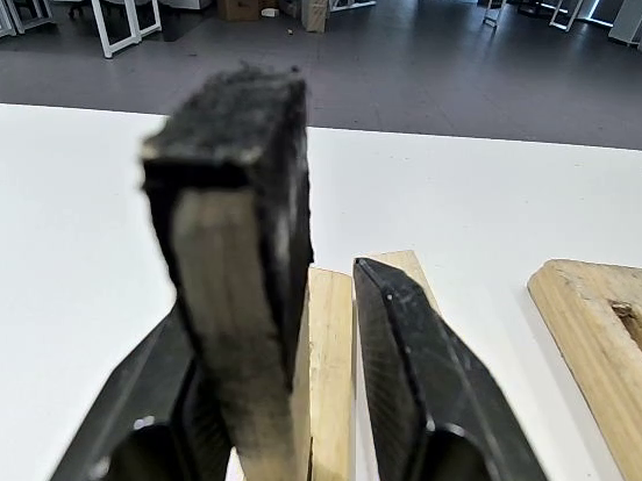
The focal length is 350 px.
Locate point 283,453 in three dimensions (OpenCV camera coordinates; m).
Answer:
(-0.007, 0.039, 0.064)

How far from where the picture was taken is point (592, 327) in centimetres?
18.3

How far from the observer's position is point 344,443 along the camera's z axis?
0.109 meters

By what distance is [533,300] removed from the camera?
22.7 cm

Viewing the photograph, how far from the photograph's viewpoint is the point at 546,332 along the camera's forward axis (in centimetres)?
21.0

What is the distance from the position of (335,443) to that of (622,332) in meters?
0.163

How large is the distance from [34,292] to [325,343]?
0.193 meters

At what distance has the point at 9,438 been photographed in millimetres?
148

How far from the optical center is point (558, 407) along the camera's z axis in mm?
174

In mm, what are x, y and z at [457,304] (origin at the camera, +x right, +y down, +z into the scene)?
(85, 41, 221)

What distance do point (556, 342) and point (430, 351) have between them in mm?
187

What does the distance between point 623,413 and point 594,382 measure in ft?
0.062

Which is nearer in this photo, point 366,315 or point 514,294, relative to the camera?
point 366,315

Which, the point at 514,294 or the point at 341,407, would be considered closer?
the point at 341,407

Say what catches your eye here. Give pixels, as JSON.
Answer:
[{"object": "black-capped wooden leg", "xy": [239, 303]}]

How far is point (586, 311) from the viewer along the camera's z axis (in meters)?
0.190

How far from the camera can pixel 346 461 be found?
0.385 ft

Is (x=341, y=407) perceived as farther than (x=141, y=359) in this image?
Yes
